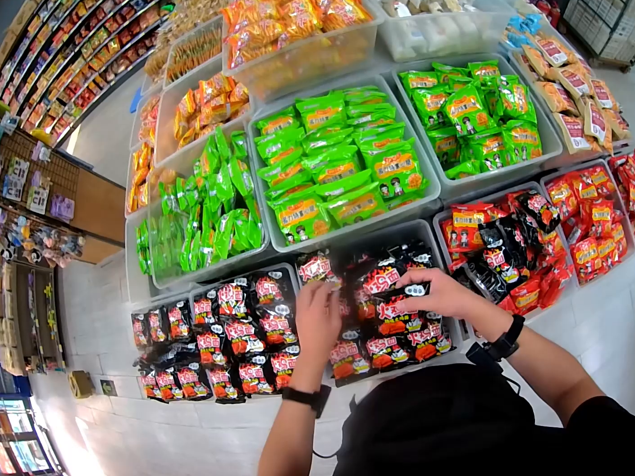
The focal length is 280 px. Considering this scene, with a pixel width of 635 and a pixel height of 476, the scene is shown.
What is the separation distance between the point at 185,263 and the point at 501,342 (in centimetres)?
63.0

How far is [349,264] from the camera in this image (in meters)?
0.613

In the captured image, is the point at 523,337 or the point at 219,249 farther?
the point at 219,249

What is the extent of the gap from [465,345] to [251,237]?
48.3 centimetres

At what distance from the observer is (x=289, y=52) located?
16.39 inches

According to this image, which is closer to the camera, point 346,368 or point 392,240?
point 346,368

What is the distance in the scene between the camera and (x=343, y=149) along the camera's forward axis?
0.444 meters

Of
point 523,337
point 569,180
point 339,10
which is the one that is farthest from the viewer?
point 569,180

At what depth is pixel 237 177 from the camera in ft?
1.688

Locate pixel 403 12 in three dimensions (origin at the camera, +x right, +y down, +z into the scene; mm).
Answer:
(167, -478, 419)

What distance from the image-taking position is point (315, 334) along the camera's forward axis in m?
0.449

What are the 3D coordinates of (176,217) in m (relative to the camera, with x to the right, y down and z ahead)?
(-0.456, -0.062, 0.806)

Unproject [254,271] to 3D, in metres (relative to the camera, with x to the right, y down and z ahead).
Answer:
(-0.146, 0.077, 0.623)

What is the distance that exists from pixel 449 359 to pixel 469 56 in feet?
2.286

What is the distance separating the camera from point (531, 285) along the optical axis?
0.461 meters

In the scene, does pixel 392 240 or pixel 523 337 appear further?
pixel 392 240

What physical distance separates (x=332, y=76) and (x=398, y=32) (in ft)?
0.561

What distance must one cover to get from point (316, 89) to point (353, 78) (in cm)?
8.3

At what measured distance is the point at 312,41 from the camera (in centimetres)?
39.7

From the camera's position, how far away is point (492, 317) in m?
0.348

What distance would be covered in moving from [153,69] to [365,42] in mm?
1204

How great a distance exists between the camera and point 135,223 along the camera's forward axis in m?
0.816

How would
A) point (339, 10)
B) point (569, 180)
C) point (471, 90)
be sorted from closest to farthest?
1. point (339, 10)
2. point (471, 90)
3. point (569, 180)
